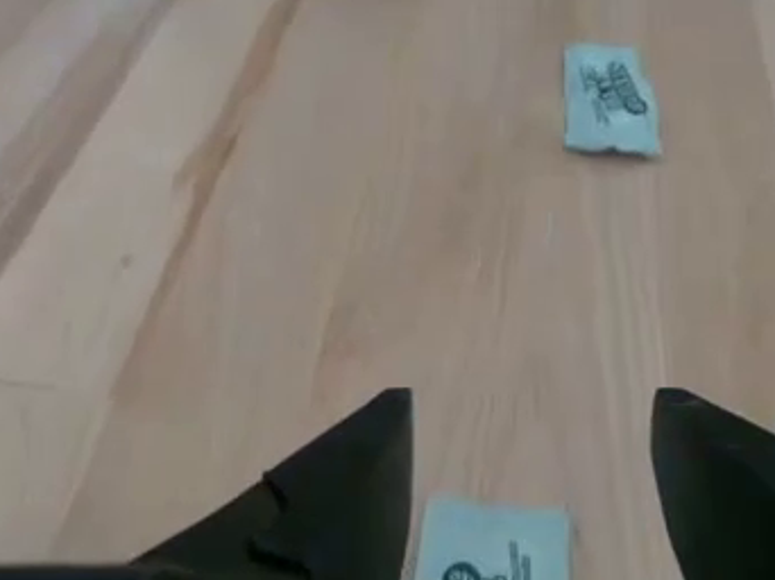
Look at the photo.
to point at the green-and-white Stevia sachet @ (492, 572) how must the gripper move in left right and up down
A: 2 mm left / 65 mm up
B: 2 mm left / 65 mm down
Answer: B
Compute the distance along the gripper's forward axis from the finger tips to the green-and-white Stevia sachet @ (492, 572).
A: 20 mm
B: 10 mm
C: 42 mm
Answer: C
